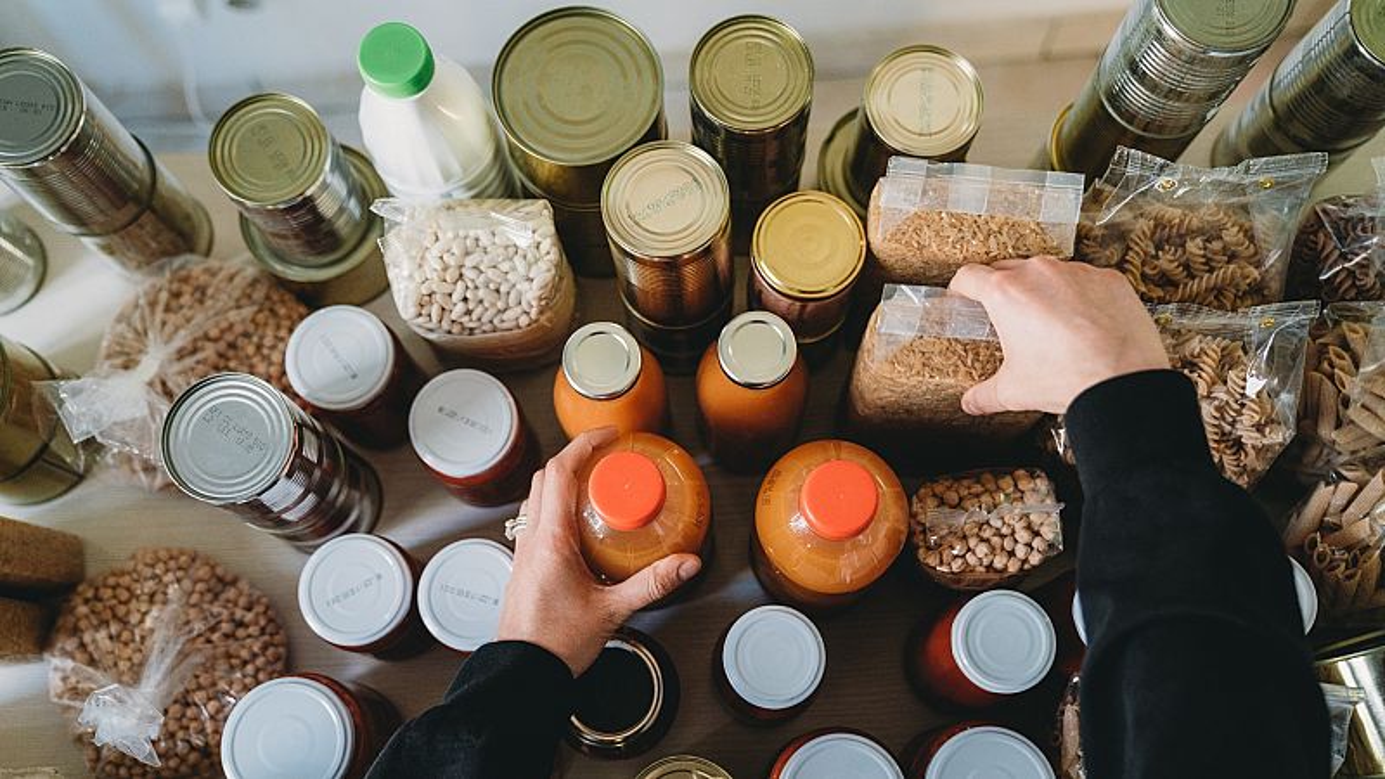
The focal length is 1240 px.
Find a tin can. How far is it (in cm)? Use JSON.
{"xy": [267, 463], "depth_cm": 69.3}
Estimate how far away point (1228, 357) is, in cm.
68.7
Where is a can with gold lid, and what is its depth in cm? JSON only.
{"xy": [669, 232], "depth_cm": 69.8}
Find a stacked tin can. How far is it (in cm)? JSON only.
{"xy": [752, 111], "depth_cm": 72.8}
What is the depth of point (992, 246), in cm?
67.6
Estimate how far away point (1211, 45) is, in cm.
68.2
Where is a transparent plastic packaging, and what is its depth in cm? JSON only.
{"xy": [1197, 227], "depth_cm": 71.9}
